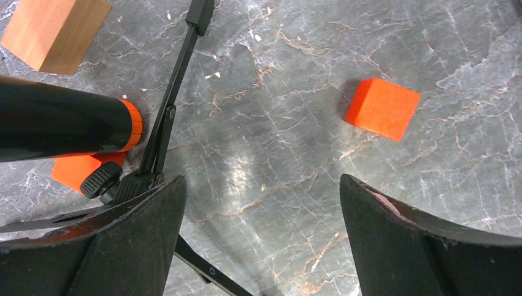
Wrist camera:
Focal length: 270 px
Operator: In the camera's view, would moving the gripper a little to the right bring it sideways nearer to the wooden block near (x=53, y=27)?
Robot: No
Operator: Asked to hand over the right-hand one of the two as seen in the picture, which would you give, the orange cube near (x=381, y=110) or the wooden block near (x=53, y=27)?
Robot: The orange cube
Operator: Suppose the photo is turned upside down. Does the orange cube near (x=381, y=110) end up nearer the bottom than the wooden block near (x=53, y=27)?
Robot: No
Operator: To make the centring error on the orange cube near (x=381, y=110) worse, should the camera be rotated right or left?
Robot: Left
